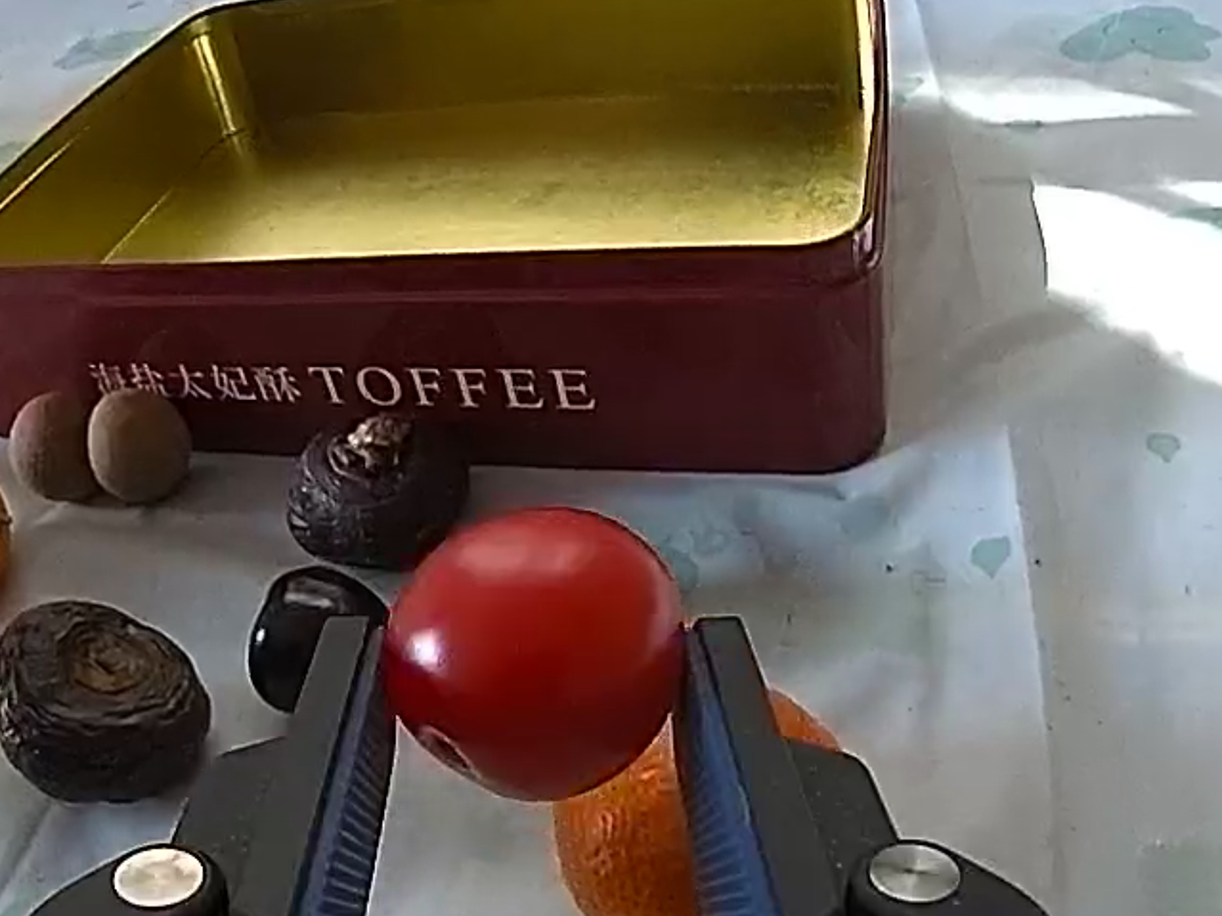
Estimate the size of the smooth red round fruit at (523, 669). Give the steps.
True size ≈ 2.9 cm
Edge pixels: (453, 766), (627, 528)
Apparent size = √((627 − 453)² + (766 − 528)²) = 295 px
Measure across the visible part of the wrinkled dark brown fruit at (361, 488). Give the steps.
True size ≈ 3.4 cm
Edge pixels: (291, 482), (463, 499)
Apparent size = √((463 − 291)² + (499 − 482)²) = 173 px
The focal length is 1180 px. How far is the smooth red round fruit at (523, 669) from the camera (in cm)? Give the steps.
Distance = focal length × true size ÷ apparent size = 1180 × 2.9 ÷ 295 = 11.6 cm
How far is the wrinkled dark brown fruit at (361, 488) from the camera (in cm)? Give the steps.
Distance = focal length × true size ÷ apparent size = 1180 × 3.4 ÷ 173 = 23.2 cm
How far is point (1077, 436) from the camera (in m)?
0.22
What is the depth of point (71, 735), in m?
0.17
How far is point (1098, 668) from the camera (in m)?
0.17
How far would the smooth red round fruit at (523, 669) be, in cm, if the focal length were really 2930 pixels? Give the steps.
Distance = focal length × true size ÷ apparent size = 2930 × 2.9 ÷ 295 = 28.8 cm
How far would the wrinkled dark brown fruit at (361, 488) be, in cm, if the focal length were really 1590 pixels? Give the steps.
Distance = focal length × true size ÷ apparent size = 1590 × 3.4 ÷ 173 = 31.2 cm
